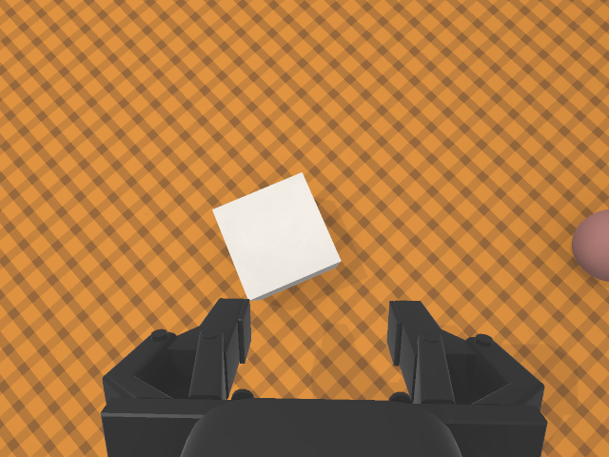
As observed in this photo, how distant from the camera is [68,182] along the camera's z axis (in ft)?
0.909

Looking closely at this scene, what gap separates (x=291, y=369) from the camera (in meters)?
0.256

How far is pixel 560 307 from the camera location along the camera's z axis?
26.0 centimetres

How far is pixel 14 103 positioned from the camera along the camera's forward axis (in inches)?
11.28

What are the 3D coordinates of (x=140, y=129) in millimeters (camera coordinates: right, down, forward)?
(-110, -66, 282)

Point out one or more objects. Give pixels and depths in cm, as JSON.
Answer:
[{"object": "block", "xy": [276, 237], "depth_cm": 21.8}]

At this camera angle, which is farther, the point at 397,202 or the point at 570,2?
the point at 570,2

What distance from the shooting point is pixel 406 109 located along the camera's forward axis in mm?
282

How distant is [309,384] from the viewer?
0.255m

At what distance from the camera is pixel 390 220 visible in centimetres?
27.0

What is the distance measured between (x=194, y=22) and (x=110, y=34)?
5.9 centimetres

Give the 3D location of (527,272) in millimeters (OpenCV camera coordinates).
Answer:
(139, 28, 264)

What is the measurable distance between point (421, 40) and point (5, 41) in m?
0.288

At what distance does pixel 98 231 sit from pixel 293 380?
155mm

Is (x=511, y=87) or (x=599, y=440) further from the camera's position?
(x=511, y=87)

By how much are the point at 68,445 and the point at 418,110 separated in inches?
11.84

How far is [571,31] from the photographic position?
28.9 centimetres
